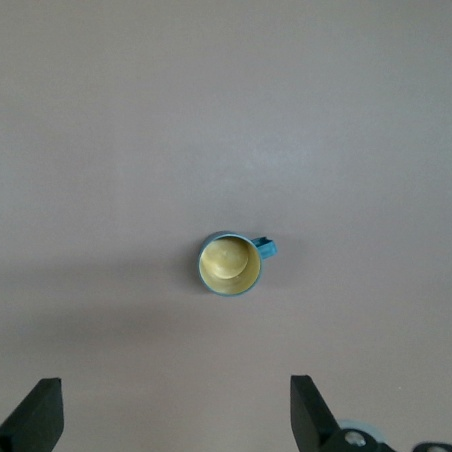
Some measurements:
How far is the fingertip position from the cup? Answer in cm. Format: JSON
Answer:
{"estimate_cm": 42.6}
